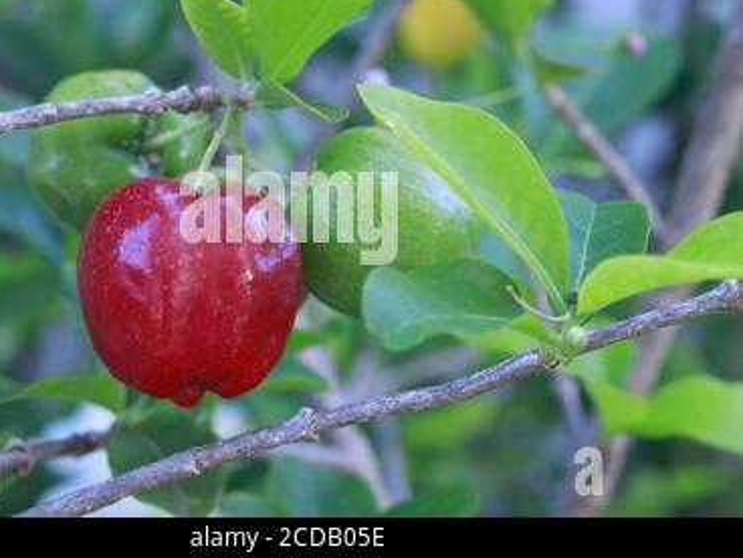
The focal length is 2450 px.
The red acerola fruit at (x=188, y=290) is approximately 2.2 cm in width.
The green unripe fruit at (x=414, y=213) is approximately 1.7 cm in width.
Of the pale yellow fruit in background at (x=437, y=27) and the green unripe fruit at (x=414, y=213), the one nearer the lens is the green unripe fruit.
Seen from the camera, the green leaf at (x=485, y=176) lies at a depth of 24.4 cm.
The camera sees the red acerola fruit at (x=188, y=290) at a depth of 24.5 cm.
